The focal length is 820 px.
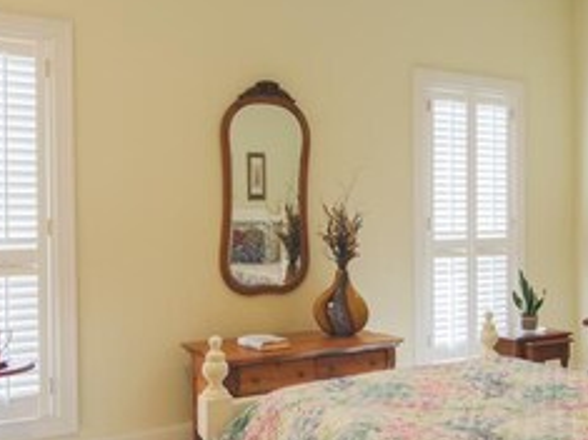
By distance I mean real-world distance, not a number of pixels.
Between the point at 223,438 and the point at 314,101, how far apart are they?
2.76 m

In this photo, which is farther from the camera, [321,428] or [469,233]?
[469,233]

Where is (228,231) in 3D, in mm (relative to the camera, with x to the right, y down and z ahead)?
(-333, 68, 4481)

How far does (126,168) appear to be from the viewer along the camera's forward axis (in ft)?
13.9

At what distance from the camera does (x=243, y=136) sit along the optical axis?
4527mm

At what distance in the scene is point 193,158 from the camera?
441cm

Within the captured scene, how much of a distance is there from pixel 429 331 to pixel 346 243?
39.9 inches

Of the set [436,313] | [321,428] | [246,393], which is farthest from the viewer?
[436,313]

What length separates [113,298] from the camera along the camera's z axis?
13.8 feet

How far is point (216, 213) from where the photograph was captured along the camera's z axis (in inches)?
176

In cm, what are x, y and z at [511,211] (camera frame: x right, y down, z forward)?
(149, -6, 546)

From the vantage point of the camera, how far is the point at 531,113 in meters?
5.54

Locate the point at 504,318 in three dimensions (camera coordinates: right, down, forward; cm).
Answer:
(144, 68, 542)

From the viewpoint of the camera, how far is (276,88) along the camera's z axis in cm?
461

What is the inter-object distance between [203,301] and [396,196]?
137 centimetres

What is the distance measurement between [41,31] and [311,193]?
5.29ft

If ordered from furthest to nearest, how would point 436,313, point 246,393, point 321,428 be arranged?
point 436,313, point 246,393, point 321,428

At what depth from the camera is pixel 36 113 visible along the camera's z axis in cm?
403

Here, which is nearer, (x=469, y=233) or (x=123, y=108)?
(x=123, y=108)

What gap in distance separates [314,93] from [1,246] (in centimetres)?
187

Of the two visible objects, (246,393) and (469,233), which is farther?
(469,233)

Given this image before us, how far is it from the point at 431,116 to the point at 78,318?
8.03 feet

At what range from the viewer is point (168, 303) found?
14.2 ft
